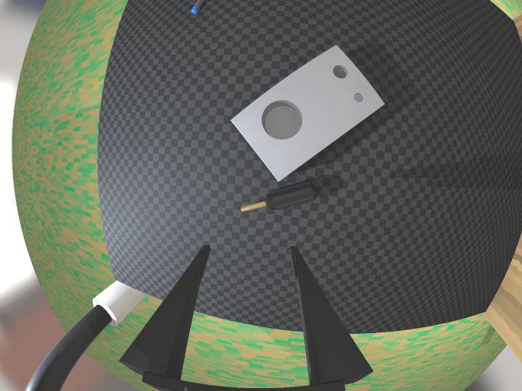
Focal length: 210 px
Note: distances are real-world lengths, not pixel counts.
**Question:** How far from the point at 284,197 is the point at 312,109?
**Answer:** 9.4 centimeters

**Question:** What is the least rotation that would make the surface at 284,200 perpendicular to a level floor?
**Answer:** 84°

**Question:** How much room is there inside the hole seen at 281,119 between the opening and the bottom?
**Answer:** 2.6 centimeters

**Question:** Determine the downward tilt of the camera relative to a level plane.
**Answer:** 75°

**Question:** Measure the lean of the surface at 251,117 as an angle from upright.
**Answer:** 90°

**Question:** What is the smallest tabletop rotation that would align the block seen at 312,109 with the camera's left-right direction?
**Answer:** 38°

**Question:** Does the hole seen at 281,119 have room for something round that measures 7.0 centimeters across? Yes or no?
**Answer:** No

